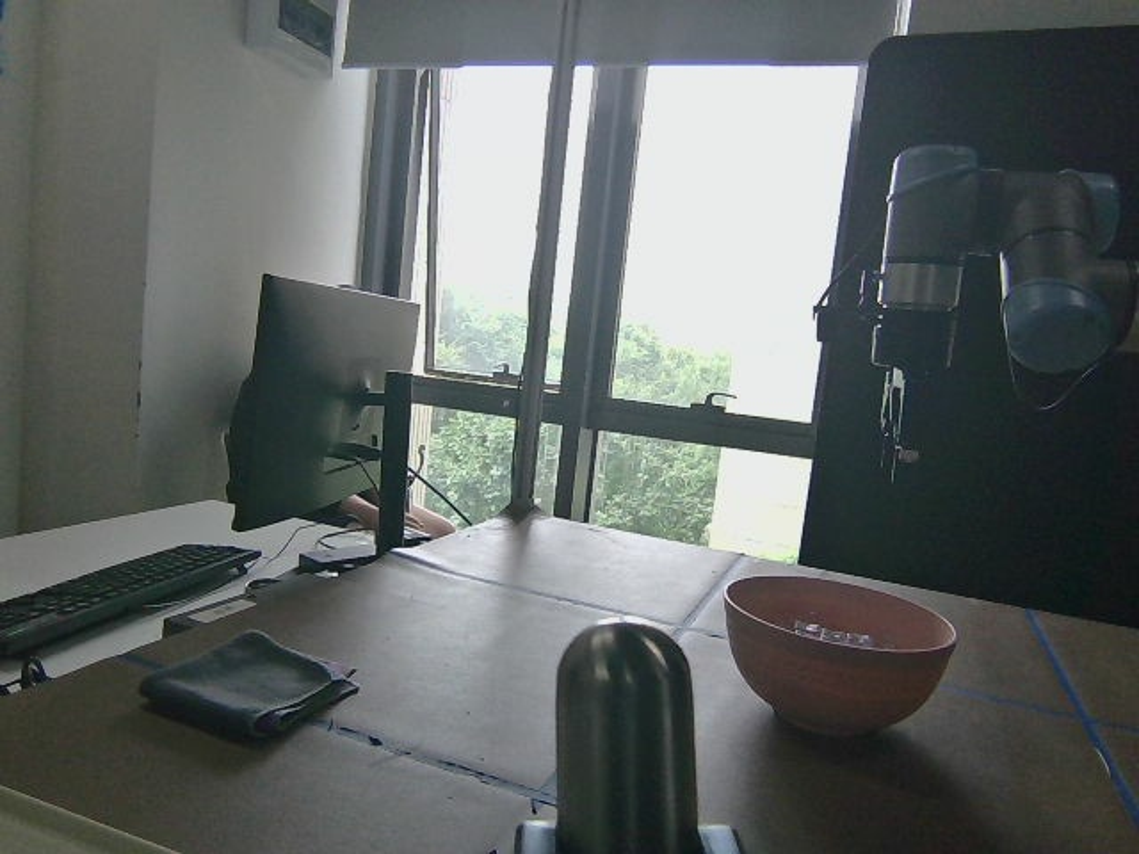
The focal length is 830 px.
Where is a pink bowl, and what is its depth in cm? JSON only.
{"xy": [867, 653], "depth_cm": 63.2}
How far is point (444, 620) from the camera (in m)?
0.874
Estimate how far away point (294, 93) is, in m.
2.552
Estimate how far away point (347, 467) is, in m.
1.257
